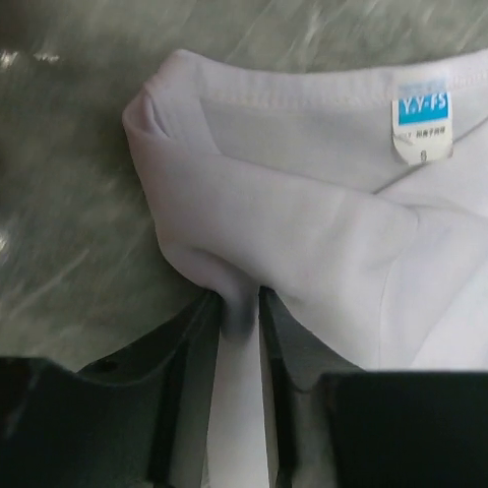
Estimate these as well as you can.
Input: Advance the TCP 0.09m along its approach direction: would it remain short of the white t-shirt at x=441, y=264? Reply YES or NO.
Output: NO
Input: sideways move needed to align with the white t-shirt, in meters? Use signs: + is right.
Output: +0.099
